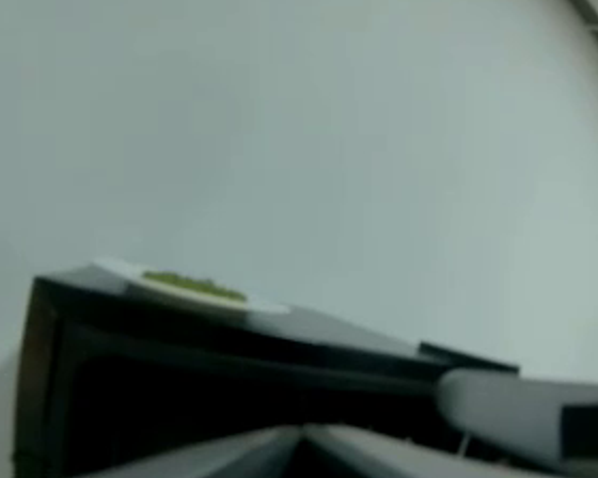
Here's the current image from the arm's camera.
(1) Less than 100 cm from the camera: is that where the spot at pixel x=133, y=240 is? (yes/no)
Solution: yes
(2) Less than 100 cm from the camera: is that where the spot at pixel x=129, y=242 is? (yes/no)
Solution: yes
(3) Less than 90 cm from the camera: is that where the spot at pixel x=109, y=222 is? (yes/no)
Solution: yes
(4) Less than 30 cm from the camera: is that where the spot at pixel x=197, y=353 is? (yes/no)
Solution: yes
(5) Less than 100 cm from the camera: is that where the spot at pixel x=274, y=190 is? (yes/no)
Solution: yes
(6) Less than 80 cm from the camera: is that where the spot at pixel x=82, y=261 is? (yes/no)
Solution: yes
